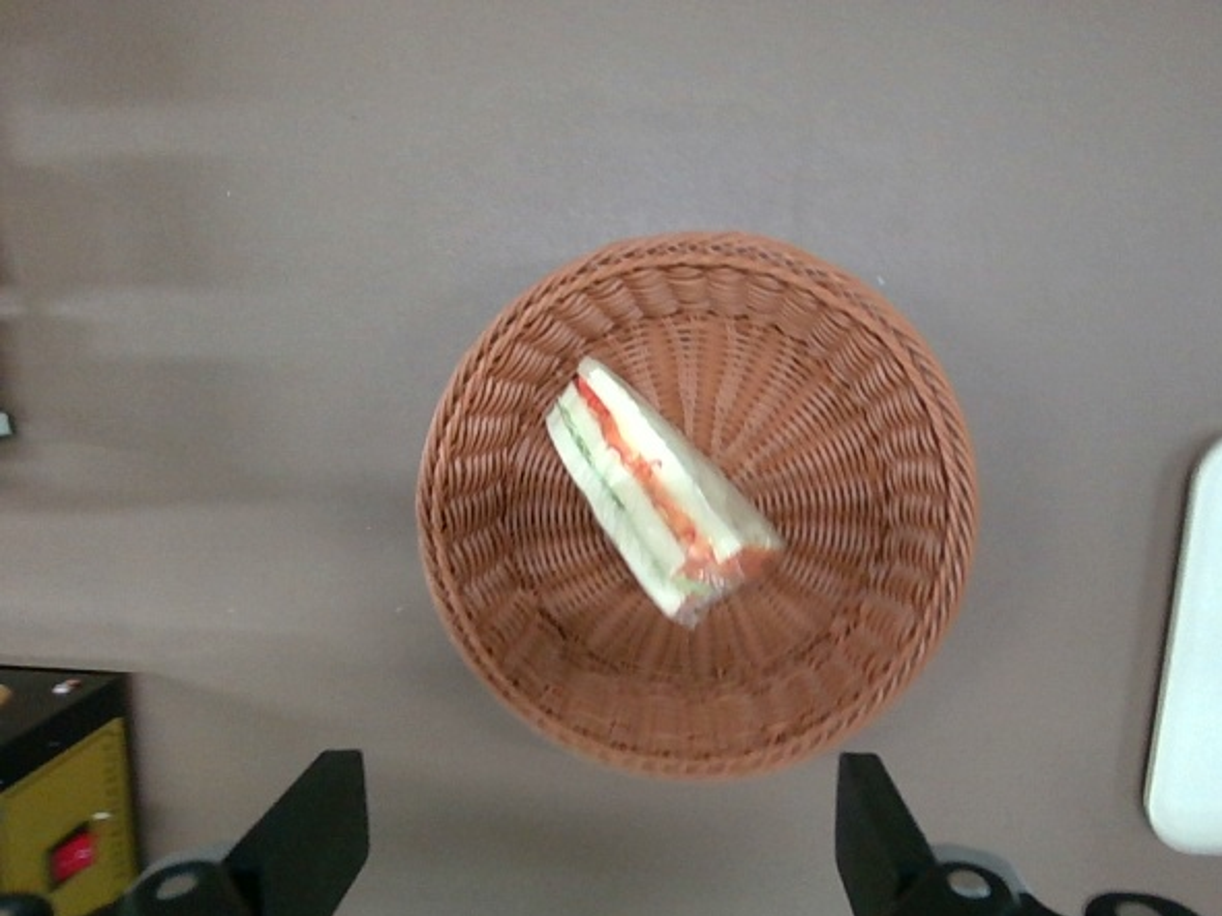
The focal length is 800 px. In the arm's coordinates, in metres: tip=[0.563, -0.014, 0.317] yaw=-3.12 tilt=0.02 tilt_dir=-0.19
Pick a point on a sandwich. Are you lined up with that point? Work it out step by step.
Sandwich: at (691, 538)
Going straight down, the gripper lands at: (646, 552)
Error right in the image: about 0.020 m
Error up in the image: about 0.008 m
Image right, in the arm's axes = (cos(yaw), sin(yaw)) = (cos(-3.12), sin(-3.12)) = (-1.000, -0.022)
Image up, in the arm's axes = (-sin(yaw), cos(yaw)) = (0.022, -1.000)
Move = error right * image right + error up * image up = 0.020 * (-1.000, -0.022) + 0.008 * (0.022, -1.000) = (-0.020, -0.008) m
Target = tip + move = (0.563, -0.014) + (-0.020, -0.008) = (0.543, -0.022) m
Distance to move = sqrt((-0.020)^2 + (-0.008)^2) = 0.022 m
Lined up (within 0.02 m)? 0.022 >= 0.02, so no
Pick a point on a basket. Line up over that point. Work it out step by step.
Basket: at (782, 362)
Going straight down, the gripper lands at: (646, 552)
Error right in the image: about 0.073 m
Error up in the image: about 0.084 m
Image right, in the arm's axes = (cos(yaw), sin(yaw)) = (cos(-3.12), sin(-3.12)) = (-1.000, -0.022)
Image up, in the arm's axes = (-sin(yaw), cos(yaw)) = (0.022, -1.000)
Move = error right * image right + error up * image up = 0.073 * (-1.000, -0.022) + 0.084 * (0.022, -1.000) = (-0.071, -0.086) m
Target = tip + move = (0.563, -0.014) + (-0.071, -0.086) = (0.492, -0.100) m
Distance to move = sqrt((-0.071)^2 + (-0.086)^2) = 0.112 m
Lined up before moving (within 0.02 m)? 0.112 >= 0.02, so no
